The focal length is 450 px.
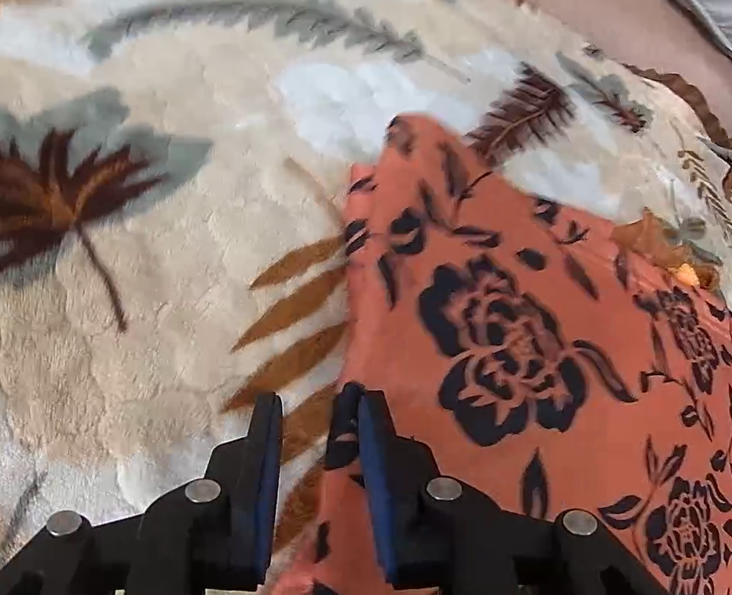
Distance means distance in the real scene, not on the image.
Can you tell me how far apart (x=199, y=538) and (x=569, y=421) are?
149 millimetres

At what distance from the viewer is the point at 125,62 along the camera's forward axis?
0.187 metres

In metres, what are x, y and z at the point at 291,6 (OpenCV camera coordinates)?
(-0.045, -0.196, 0.256)

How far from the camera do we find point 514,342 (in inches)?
6.64

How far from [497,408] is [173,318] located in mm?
117

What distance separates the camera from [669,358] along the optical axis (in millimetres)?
219

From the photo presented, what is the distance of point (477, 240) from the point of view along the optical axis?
0.613ft

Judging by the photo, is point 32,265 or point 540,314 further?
point 540,314

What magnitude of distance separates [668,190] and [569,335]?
0.312 m

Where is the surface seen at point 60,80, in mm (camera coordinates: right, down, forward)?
(-148, -108, 167)

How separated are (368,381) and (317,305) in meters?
0.047

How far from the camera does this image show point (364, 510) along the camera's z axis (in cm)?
11.8

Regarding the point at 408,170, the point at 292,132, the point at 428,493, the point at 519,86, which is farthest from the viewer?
the point at 519,86

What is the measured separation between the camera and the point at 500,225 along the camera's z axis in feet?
0.661

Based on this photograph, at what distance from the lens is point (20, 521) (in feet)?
0.313

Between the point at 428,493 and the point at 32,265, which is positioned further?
the point at 32,265

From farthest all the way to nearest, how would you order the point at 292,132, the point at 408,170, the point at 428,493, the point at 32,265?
the point at 292,132, the point at 408,170, the point at 32,265, the point at 428,493

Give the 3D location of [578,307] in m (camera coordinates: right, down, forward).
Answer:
(0.102, 0.005, 0.200)

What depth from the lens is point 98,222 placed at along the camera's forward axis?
0.479 feet

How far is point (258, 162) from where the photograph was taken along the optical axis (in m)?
0.189

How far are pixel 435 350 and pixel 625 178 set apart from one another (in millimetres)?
304

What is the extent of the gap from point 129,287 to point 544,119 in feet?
1.049

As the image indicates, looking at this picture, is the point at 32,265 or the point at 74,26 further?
the point at 74,26
